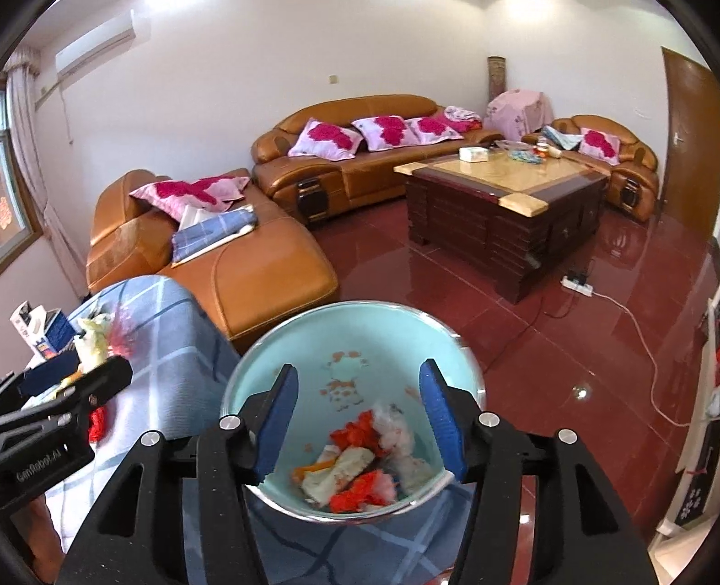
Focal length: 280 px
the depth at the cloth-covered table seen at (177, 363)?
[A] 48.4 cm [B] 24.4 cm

B

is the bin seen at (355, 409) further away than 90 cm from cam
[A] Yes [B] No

B

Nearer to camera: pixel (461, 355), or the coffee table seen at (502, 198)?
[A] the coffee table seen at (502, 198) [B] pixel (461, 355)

B

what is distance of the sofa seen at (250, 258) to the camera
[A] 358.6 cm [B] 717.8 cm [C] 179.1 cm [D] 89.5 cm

D

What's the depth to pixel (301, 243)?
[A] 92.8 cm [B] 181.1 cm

A

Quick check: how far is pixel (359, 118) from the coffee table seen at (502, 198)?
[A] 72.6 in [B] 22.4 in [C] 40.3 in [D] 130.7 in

A

